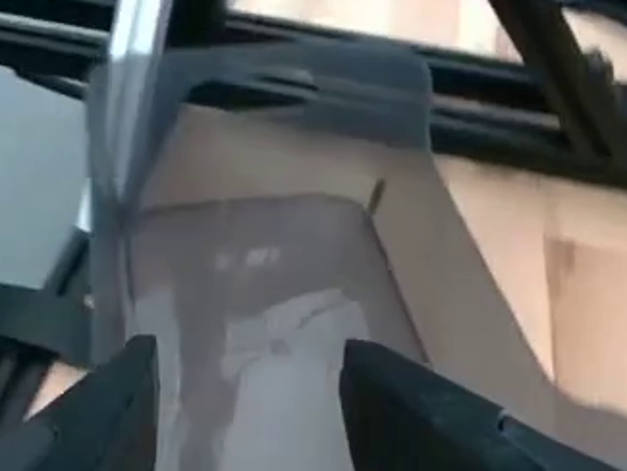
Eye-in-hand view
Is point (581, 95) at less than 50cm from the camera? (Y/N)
Y.
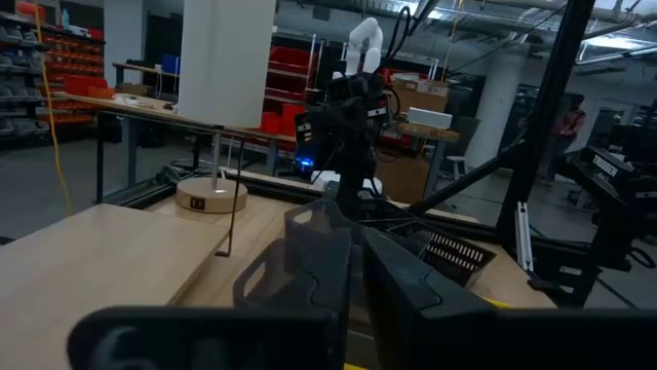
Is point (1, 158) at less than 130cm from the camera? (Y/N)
N.
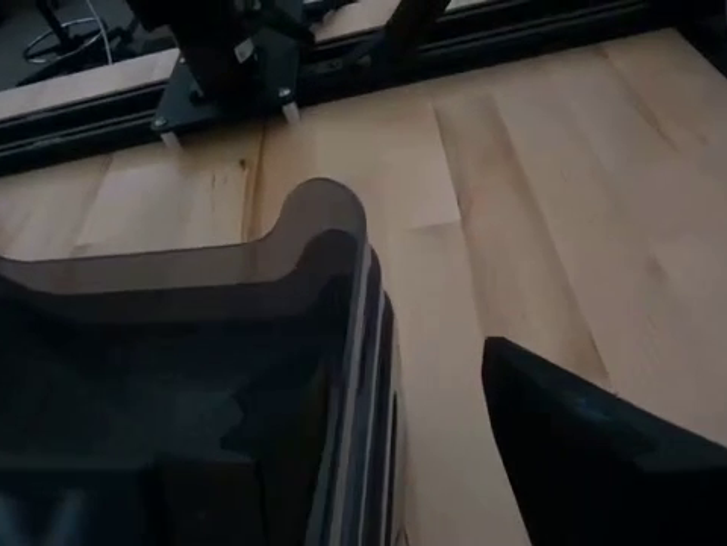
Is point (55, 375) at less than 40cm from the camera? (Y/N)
Y.
